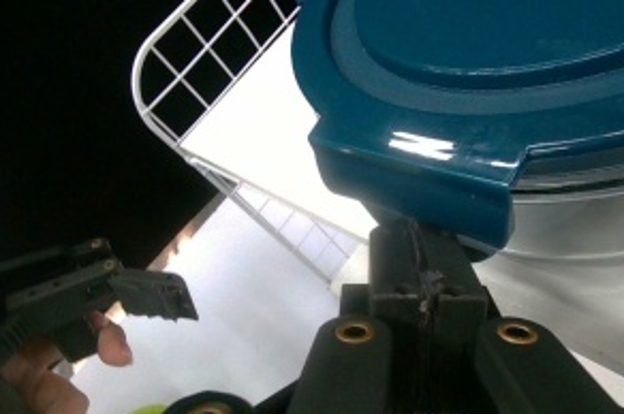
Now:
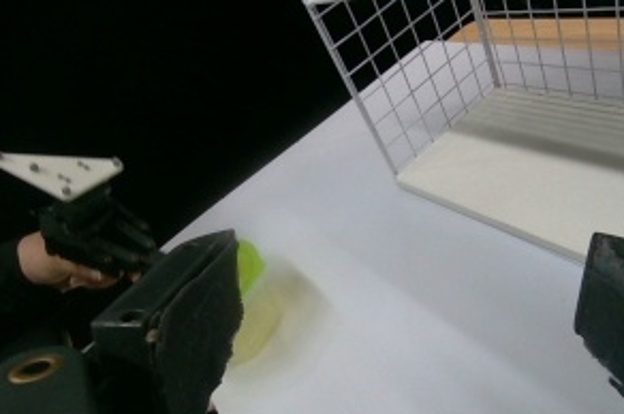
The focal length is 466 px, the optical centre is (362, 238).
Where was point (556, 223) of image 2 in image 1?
hidden
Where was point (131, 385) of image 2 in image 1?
on the gripper
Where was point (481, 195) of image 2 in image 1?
hidden
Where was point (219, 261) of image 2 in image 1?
on the gripper
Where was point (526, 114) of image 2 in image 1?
hidden
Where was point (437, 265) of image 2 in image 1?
hidden
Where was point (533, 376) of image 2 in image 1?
out of view
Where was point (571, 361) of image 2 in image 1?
out of view
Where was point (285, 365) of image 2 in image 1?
out of view
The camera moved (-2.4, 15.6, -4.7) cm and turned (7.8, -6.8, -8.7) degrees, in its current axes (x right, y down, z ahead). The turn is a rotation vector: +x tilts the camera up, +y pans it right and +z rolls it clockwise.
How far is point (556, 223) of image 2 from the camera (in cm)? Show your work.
Match in image 1: hidden, so can't triangulate
Estimated depth ~ 32.6 cm
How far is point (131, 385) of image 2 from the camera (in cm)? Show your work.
Match in image 1: it moves with the camera, so can't triangulate
Estimated depth ~ 6.6 cm
